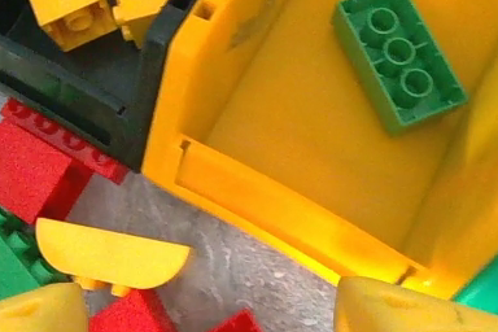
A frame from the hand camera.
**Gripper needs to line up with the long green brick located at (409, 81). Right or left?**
Right

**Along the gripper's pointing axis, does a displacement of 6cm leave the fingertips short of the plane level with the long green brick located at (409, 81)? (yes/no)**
Yes

